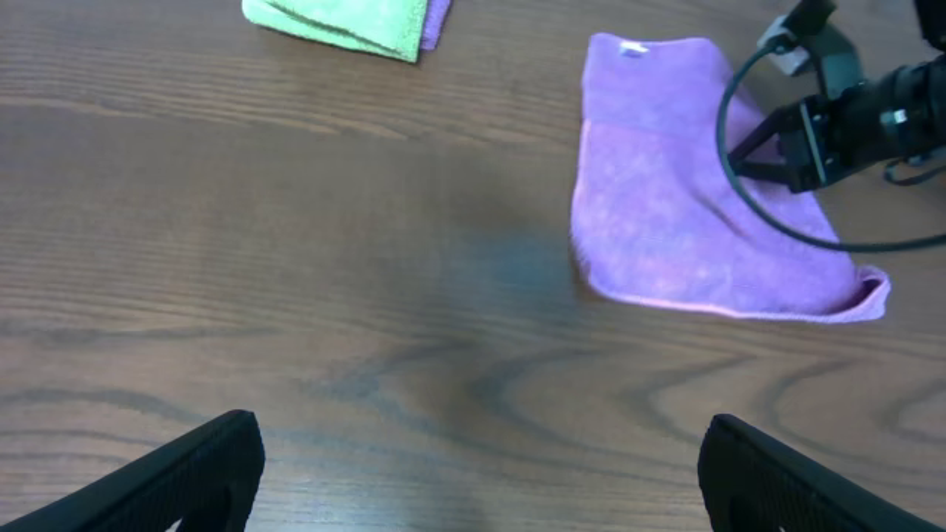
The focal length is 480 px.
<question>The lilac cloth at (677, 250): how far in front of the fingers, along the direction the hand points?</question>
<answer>0.294 metres.</answer>
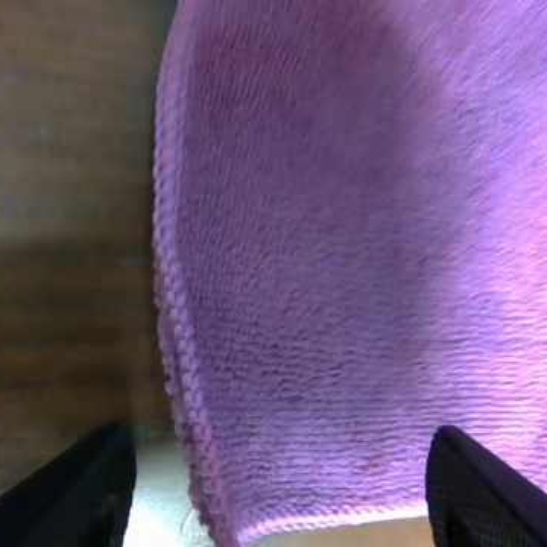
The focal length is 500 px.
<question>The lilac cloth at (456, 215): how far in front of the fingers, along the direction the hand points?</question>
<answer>0.034 metres.</answer>
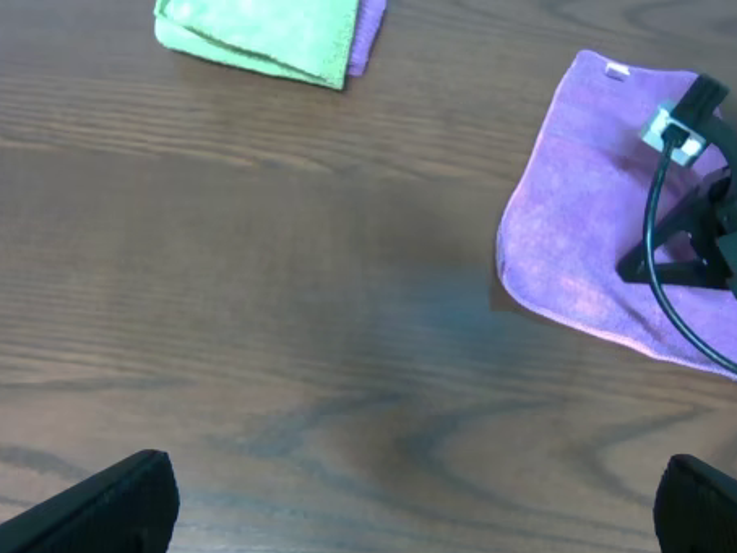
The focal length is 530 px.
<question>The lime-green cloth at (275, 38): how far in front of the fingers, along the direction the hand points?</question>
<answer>0.404 metres.</answer>
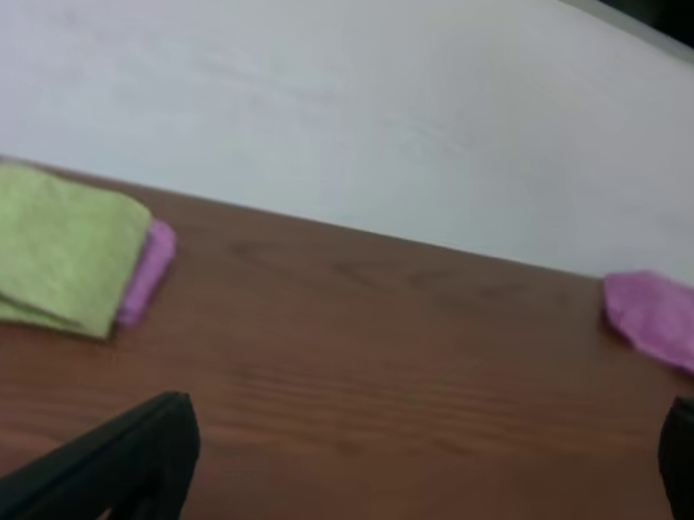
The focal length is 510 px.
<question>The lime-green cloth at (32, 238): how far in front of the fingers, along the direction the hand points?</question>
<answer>0.235 metres.</answer>
